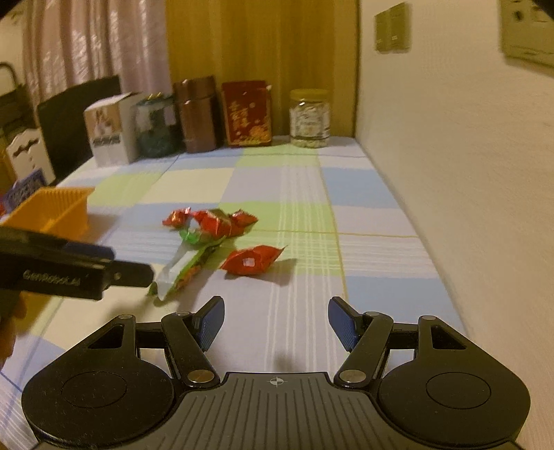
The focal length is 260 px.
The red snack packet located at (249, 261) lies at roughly 268 mm from the camera.
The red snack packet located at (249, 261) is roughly 28 mm across.
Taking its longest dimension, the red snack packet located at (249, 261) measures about 64 mm.
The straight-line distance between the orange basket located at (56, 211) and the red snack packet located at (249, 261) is 443 mm.
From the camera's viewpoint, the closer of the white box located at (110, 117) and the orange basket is the orange basket.
